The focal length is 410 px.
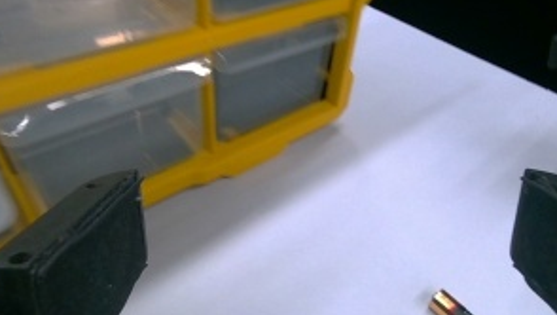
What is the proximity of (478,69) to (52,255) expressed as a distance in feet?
1.666

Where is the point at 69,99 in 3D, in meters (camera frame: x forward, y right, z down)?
(0.202, -0.102, -0.028)

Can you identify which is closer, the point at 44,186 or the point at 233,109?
the point at 44,186

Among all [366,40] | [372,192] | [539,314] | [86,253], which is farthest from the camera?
[366,40]

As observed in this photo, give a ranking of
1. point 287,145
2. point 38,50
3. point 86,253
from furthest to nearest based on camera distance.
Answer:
point 287,145 → point 38,50 → point 86,253

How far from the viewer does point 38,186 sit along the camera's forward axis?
22.9 cm

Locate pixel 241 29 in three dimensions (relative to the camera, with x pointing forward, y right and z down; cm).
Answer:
(25.1, -2.2, -7.7)

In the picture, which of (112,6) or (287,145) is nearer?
(112,6)

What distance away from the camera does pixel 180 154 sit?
0.290m

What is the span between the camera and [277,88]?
12.52 inches

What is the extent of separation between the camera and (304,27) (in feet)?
0.932

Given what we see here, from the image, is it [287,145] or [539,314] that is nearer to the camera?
[539,314]

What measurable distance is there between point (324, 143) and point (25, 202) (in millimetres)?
226

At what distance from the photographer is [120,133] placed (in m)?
0.248

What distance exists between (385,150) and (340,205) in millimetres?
81

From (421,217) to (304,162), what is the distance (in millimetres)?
100

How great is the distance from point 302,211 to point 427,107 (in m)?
0.197

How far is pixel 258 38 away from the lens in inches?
10.34

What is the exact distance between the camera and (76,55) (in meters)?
0.201

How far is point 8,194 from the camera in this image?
0.710 ft

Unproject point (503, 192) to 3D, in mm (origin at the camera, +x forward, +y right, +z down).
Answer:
(328, 182, 28)

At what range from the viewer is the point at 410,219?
0.301 m

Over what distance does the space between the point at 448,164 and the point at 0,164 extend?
318 millimetres
